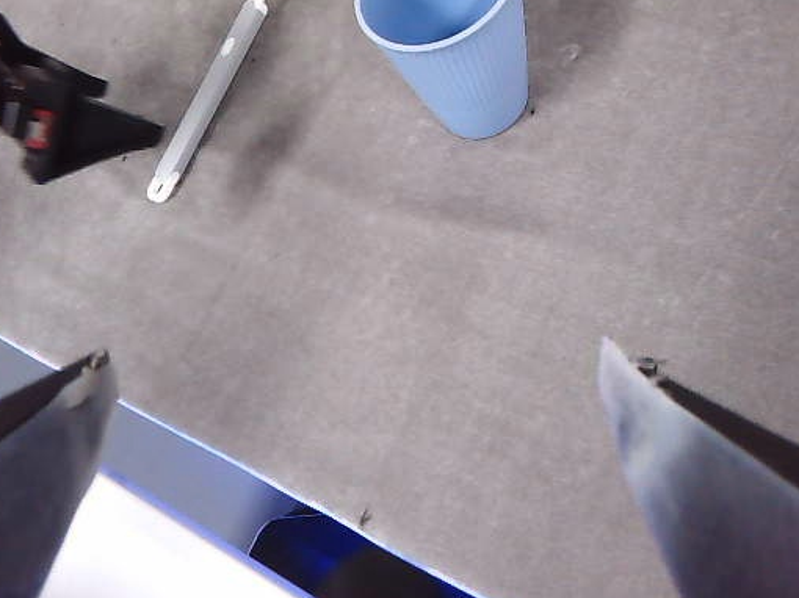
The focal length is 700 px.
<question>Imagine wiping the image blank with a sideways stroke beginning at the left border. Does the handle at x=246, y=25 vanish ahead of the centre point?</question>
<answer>Yes</answer>
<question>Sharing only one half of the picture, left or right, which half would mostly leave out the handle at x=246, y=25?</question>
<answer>Right</answer>
